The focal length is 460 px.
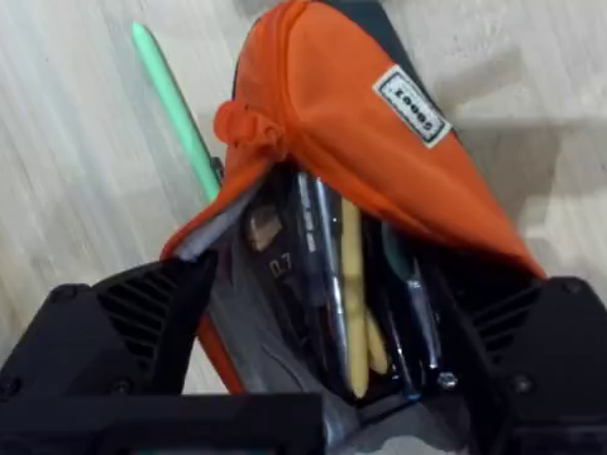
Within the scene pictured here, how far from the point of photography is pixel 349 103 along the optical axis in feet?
0.606

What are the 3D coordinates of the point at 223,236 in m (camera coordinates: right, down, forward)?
(-0.034, 0.004, 0.199)

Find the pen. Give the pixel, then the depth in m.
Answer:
[171,87], 0.260 m

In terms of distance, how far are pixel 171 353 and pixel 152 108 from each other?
0.159 m

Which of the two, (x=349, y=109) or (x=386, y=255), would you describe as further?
(x=386, y=255)

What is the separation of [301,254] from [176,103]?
113 mm

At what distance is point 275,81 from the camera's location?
18.3cm

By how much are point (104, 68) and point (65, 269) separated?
134 mm

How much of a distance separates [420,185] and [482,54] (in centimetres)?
8.7

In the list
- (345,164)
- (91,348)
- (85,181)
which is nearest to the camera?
(91,348)

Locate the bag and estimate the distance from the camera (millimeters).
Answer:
[337, 114], 181 millimeters

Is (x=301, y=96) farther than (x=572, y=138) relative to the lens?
No

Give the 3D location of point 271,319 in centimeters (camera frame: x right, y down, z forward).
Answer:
(-1.6, 4.7, 23.8)

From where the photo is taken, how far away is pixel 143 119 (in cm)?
27.2

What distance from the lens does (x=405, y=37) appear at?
0.741 feet

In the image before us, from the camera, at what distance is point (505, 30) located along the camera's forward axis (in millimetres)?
214

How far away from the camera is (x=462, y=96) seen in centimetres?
22.5

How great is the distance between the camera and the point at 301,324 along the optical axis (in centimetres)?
24.0

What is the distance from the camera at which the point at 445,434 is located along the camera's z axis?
0.750 feet
